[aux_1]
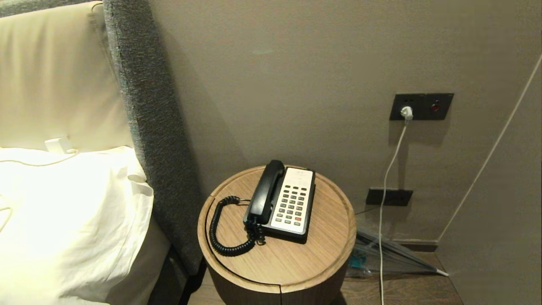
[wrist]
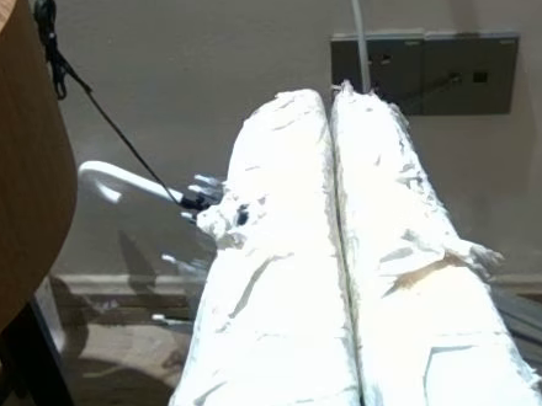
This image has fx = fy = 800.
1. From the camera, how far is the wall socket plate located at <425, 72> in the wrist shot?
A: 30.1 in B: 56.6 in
A
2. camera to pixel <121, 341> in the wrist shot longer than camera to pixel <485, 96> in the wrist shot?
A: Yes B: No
A
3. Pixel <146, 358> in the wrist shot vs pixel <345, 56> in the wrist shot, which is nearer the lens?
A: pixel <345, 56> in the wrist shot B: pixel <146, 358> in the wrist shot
A
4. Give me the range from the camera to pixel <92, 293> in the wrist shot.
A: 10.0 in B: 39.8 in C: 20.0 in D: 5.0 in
B
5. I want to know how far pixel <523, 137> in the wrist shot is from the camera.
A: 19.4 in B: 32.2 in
B
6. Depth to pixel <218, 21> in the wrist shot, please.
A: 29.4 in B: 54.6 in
A
